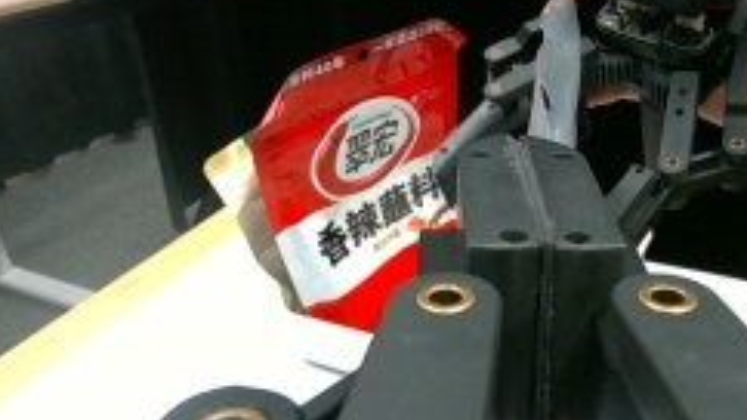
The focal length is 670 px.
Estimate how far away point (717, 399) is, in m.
0.061
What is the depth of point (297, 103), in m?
0.377
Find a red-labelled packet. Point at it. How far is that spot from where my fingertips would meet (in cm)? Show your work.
Where the fingertips would meet: pixel (501, 197), depth ≈ 10.8 cm
Red-labelled packet: pixel (359, 118), depth ≈ 41.8 cm
Forward = object depth - fingertip depth = 41.8 - 10.8 = 31.0 cm
Right of the fingertips ≈ -7.5 cm
Down from the fingertips ≈ -6.2 cm
Distance = √(forward² + right² + down²) = √(31.0² + (-7.5)² + (-6.2)²) = 32.5 cm
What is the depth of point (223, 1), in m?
1.388
